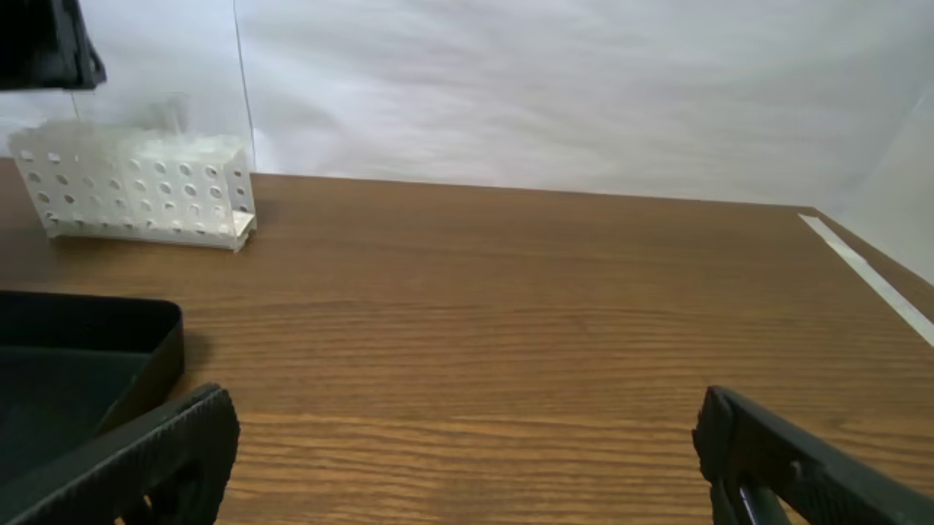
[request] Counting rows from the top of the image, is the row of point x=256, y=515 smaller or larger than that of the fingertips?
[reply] Larger
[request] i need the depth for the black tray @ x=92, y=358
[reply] Approximately 33.0 cm
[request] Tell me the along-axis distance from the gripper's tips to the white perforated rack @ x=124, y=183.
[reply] Approximately 32.1 cm
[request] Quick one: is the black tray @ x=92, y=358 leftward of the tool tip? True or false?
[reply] True
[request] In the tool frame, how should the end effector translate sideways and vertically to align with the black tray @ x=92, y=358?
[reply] Left: 26.3 cm / down: 13.8 cm
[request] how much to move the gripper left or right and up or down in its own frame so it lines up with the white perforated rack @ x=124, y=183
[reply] Left: 30.3 cm / down: 5.8 cm
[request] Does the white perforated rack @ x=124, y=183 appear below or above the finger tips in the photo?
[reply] Above
